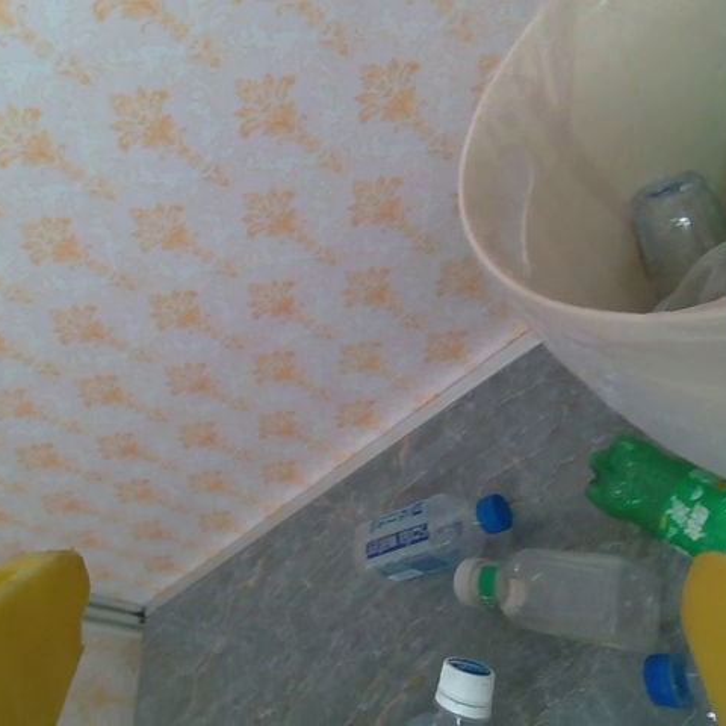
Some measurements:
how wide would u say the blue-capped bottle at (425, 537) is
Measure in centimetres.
~6.8 centimeters.

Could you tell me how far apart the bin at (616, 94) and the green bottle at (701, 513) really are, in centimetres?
~27.0 centimeters.

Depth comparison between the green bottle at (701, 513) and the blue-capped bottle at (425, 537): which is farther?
The blue-capped bottle.

